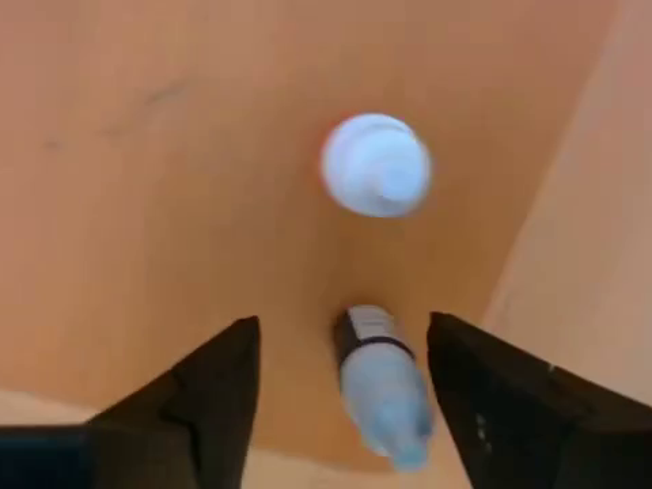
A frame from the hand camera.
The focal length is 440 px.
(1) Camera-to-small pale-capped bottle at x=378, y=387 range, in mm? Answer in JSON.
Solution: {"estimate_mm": 82}
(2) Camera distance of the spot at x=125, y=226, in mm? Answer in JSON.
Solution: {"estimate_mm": 111}
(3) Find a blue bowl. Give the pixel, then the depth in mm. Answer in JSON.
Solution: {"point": null, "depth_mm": null}
